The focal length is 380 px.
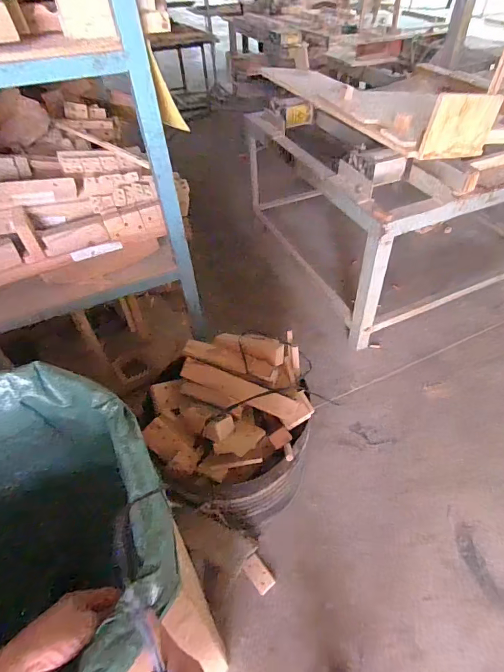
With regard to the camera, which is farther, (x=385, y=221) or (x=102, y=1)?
(x=385, y=221)

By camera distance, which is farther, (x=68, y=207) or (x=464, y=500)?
(x=464, y=500)

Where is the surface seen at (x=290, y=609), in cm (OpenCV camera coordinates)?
(14.1, 95.4, 132.2)

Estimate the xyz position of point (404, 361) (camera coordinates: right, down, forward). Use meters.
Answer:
(0.833, 0.136, 2.012)

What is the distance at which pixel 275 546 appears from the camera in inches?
54.64

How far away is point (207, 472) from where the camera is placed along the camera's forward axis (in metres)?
1.153

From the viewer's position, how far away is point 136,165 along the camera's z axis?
1.289 meters

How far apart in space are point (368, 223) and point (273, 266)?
109.7 cm

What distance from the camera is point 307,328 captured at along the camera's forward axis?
2.391 meters

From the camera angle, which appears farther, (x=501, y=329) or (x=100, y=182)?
(x=501, y=329)

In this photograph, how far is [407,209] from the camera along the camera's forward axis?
155.7cm

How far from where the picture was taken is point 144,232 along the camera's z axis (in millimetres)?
1213

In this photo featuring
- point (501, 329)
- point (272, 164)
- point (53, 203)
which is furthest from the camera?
point (272, 164)

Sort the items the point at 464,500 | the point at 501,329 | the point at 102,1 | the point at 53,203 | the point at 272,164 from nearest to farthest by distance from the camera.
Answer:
the point at 102,1 → the point at 53,203 → the point at 464,500 → the point at 501,329 → the point at 272,164

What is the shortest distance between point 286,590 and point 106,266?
126.4cm

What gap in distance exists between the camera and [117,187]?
1.209 m

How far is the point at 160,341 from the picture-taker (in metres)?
1.839

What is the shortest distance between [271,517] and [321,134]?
2328 mm

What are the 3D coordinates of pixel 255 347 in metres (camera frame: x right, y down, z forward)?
(0.017, 0.035, 1.236)

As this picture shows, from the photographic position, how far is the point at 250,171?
8.560 ft

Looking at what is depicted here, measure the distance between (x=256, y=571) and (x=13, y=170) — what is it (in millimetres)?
1499

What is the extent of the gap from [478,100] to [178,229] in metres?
1.140

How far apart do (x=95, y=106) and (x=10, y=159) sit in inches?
23.07
